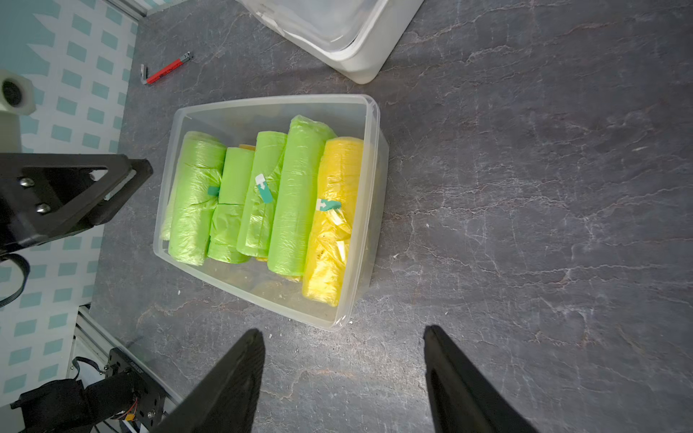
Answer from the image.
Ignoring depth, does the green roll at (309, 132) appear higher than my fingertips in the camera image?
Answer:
Yes
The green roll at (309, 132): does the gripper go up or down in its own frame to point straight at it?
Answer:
Up
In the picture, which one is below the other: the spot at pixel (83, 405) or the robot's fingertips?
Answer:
The spot at pixel (83, 405)
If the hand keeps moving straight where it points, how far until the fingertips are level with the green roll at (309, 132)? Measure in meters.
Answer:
0.179 m
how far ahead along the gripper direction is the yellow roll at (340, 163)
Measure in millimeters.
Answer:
146 mm
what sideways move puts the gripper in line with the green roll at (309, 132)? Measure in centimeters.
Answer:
Left 3.3 cm
